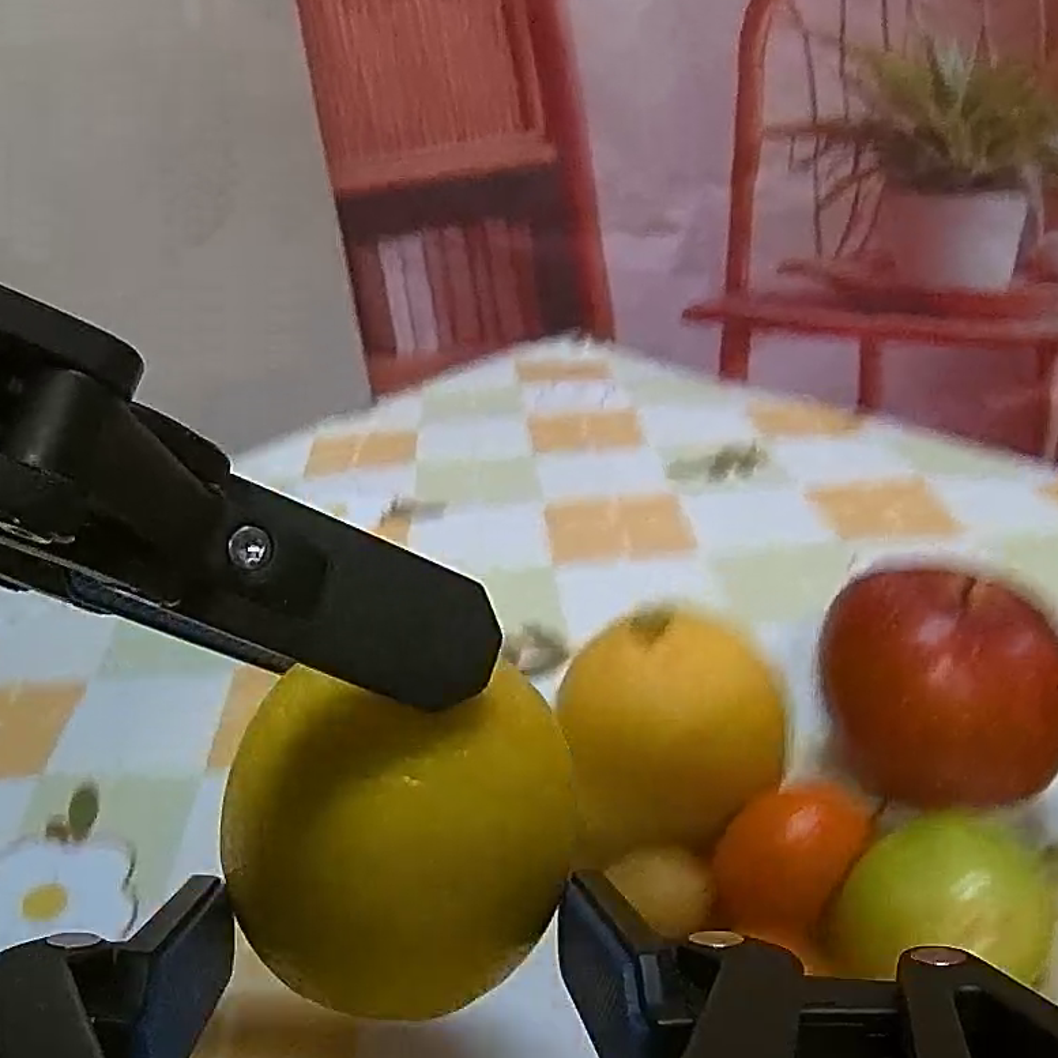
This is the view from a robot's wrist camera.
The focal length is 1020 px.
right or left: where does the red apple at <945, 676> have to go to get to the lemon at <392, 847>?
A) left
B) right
A) left
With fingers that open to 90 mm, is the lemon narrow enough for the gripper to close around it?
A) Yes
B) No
A) Yes
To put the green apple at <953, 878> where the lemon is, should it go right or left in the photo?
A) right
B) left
B) left
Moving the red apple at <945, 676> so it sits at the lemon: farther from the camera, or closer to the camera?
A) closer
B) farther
A) closer
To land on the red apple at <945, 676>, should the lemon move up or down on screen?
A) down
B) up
B) up
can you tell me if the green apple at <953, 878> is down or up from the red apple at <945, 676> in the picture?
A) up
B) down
B) down
